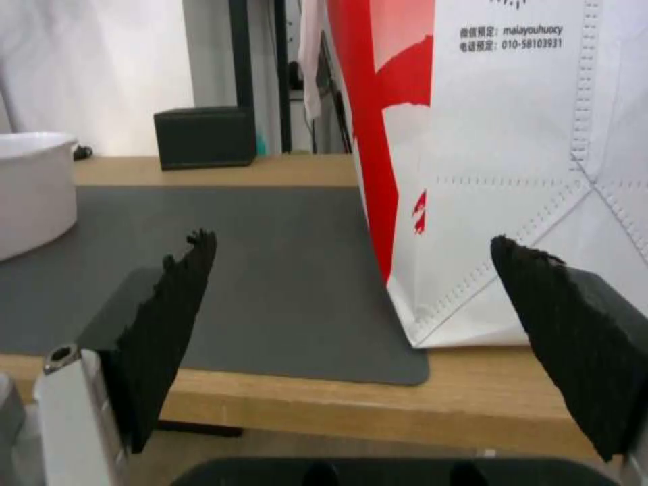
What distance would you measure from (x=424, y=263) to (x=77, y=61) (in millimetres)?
1052

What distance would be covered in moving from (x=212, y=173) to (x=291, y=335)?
52.2 centimetres

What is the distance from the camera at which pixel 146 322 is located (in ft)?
0.290

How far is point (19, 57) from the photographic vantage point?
89.8 centimetres

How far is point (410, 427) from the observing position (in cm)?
25.7

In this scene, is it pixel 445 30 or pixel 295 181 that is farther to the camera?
pixel 295 181

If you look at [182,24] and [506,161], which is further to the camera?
[182,24]

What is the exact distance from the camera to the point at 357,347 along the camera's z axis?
299mm

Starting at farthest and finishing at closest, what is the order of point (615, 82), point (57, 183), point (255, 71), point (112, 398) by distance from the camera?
point (255, 71)
point (57, 183)
point (615, 82)
point (112, 398)

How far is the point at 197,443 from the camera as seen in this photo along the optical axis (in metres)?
1.167

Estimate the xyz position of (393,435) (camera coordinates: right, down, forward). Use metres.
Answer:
(0.055, 0.115, 0.260)

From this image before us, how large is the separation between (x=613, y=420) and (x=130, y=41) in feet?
3.498

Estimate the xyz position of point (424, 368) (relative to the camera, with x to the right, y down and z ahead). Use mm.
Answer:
(85, 80, 278)

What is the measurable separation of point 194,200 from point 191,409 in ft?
1.260

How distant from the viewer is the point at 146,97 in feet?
2.931

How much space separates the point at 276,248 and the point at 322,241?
67mm

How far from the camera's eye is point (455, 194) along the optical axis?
0.797 ft

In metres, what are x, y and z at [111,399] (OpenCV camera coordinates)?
(-0.053, 0.029, 0.080)

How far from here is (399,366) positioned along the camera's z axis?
0.919 ft

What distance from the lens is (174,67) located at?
86.5 cm

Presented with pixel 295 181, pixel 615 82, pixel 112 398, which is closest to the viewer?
pixel 112 398

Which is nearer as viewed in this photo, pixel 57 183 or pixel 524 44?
pixel 524 44

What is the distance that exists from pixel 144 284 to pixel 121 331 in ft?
0.053
